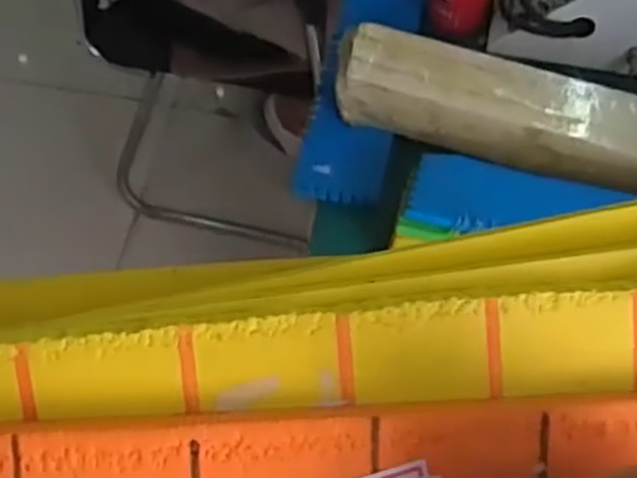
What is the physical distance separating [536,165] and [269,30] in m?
0.578

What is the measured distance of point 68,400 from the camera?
19.2 centimetres

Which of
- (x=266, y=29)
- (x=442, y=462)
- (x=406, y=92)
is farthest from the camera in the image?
(x=266, y=29)

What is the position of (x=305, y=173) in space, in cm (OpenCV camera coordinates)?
(-1.2, -5.7, 73.6)

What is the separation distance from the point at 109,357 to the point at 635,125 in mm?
624

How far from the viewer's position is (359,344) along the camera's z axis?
20.0cm

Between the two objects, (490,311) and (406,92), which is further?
(406,92)

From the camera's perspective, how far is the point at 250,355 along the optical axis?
196mm

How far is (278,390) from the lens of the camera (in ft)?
0.647

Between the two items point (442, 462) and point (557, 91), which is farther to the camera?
point (557, 91)

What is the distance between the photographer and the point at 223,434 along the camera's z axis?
183 mm

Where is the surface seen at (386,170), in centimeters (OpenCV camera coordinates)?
(6.2, -5.9, 73.4)

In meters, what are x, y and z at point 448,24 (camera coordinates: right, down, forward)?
(0.129, -0.207, 0.820)

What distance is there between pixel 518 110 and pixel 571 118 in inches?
1.86

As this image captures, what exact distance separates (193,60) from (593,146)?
706 millimetres

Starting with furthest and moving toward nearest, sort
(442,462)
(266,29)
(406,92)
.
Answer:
(266,29) > (406,92) > (442,462)

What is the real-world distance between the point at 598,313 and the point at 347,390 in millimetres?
71

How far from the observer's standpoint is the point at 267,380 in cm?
19.7

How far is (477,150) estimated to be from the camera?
0.727 meters

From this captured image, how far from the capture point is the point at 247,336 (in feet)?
0.644

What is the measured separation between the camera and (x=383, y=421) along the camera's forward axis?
0.613 feet

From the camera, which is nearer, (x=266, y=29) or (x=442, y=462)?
(x=442, y=462)

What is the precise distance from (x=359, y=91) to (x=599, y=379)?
0.539m
